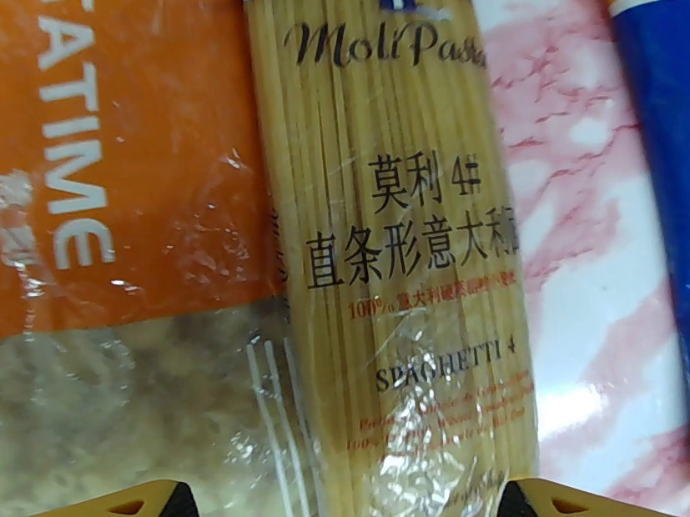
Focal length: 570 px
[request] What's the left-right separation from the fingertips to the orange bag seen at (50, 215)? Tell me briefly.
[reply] From here, 6.7 cm to the left.
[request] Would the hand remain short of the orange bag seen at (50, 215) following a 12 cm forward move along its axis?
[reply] No.
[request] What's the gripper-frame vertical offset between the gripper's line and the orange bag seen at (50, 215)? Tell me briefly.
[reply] Should be 2.7 cm up.
